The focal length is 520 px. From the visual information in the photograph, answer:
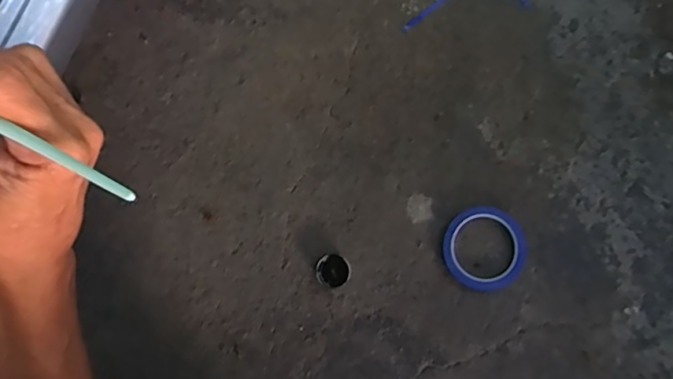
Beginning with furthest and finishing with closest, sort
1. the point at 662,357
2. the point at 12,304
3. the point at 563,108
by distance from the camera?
1. the point at 563,108
2. the point at 662,357
3. the point at 12,304

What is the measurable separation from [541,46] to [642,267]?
30.9 centimetres

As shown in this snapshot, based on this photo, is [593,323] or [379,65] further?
[379,65]

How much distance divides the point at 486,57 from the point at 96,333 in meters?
0.603

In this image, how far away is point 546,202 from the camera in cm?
64.2

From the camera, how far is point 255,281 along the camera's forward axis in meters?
0.638

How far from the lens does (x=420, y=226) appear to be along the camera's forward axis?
645 millimetres

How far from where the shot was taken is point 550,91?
0.670m

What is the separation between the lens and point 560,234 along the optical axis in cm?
63.2

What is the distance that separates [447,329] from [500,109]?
0.947 feet

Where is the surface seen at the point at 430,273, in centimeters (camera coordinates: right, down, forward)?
(11.7, 10.3, 63.4)

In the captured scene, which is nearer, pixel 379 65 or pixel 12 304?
pixel 12 304

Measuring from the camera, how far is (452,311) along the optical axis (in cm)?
62.3

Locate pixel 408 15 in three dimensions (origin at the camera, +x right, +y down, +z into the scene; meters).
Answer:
(0.099, -0.238, 0.701)

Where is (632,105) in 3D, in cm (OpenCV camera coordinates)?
(38.7, -10.9, 66.2)

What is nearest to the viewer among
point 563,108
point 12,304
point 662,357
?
point 12,304

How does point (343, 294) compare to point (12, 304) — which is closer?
point (12, 304)

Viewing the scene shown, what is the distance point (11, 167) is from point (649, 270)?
65.4cm

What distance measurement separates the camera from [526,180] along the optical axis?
0.653m

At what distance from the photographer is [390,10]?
0.706 metres

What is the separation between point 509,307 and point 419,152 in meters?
0.220

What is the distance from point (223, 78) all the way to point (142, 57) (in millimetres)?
115

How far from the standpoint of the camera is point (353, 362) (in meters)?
0.615
